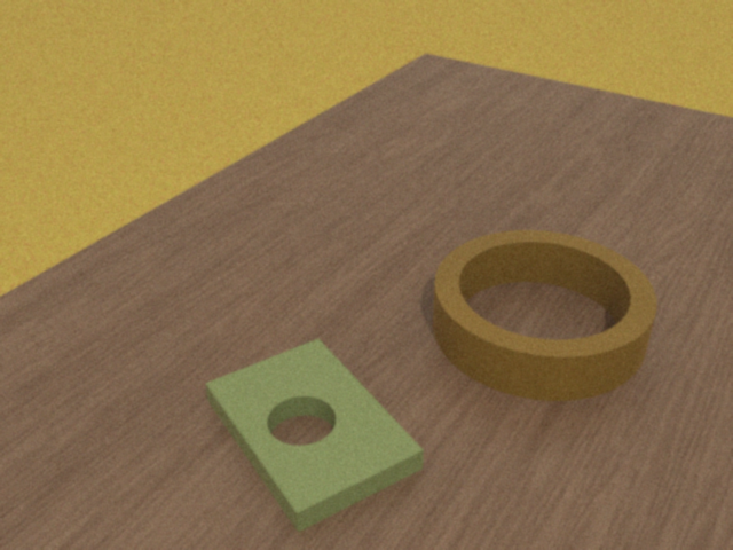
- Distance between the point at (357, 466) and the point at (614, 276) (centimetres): 16.0 cm
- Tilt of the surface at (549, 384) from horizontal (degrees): 90 deg
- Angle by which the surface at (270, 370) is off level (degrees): 0 deg
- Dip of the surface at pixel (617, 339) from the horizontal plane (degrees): 1 deg
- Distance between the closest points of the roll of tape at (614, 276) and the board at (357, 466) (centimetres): 4.6 cm
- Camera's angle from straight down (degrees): 56 deg
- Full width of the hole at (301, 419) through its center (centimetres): 2.7 cm
